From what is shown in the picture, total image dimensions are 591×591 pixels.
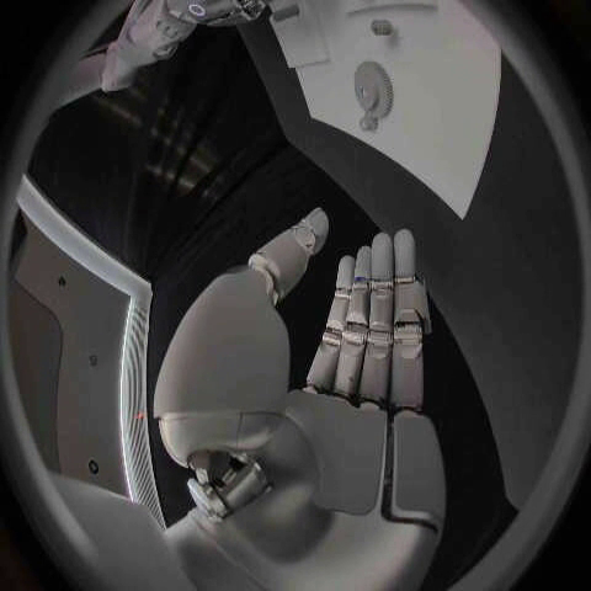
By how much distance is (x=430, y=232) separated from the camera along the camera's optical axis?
0.656ft

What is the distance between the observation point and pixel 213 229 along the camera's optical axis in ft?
4.42

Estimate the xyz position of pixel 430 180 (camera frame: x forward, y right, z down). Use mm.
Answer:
(148, 163, -115)

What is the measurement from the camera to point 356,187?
1.183 feet

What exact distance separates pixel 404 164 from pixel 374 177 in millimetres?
96

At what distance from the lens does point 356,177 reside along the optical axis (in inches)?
13.10

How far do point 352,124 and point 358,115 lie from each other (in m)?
0.03

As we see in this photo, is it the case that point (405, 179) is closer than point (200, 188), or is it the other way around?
point (405, 179)

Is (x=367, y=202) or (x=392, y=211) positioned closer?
(x=392, y=211)

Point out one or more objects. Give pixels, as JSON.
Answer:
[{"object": "board", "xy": [468, 112]}]

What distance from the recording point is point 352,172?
33.6 cm

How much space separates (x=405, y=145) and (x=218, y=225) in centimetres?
150.1

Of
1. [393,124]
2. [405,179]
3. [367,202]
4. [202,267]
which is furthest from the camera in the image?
[202,267]

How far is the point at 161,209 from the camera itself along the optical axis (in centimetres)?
112.9

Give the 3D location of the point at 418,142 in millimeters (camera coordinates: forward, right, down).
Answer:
(131, 139, -144)

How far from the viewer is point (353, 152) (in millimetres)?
280

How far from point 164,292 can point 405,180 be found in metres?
1.84

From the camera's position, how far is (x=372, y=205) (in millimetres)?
331
